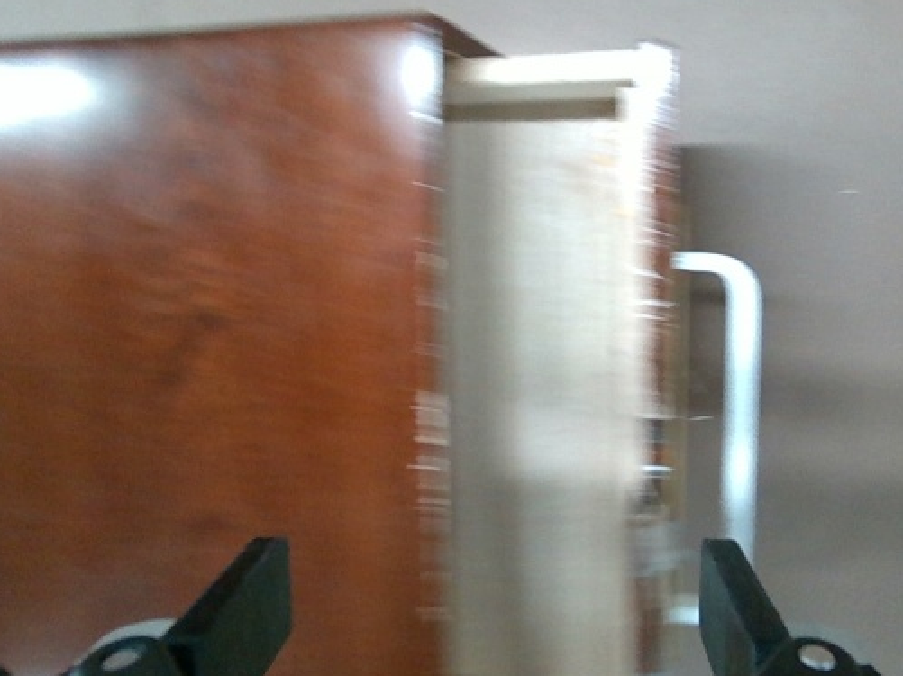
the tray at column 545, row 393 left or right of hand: right
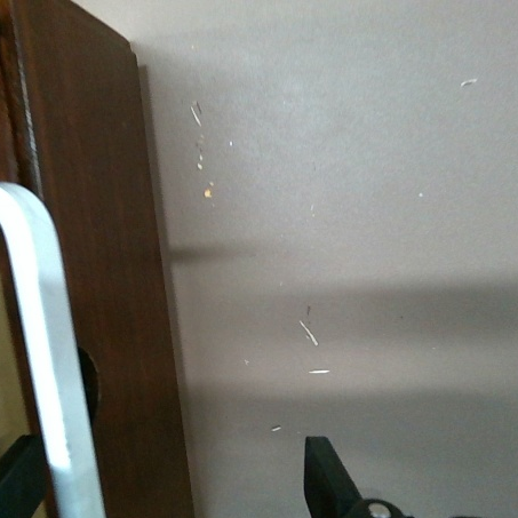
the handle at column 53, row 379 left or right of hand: left
